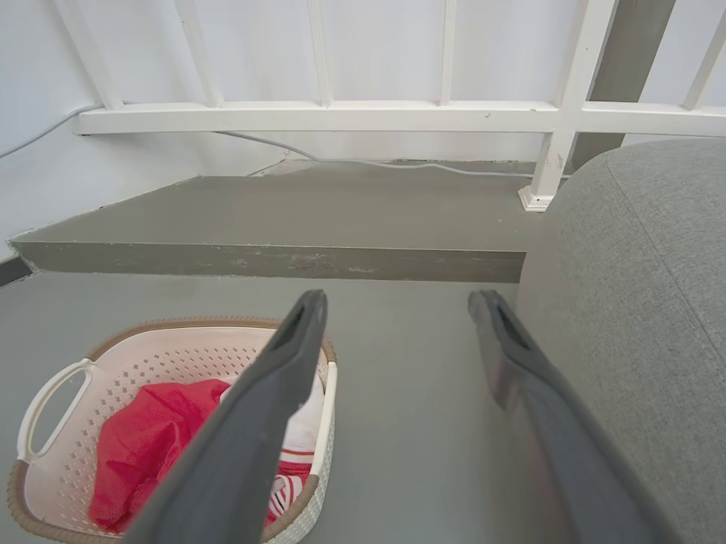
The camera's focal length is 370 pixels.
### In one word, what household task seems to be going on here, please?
Laundry

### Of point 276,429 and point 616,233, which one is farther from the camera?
My answer is point 616,233.

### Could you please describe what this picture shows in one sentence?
A gripper's two dark fingers reach over a grey floor beside a light-coloured basket holding red and white fabric, with a grey upholstered surface on the right and a white railing behind.

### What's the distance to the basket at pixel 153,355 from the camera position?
Approximately 46.4 centimeters.

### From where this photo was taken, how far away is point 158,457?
Roughly 39.3 centimeters from the viewpoint.

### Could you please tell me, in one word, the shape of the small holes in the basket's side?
Round

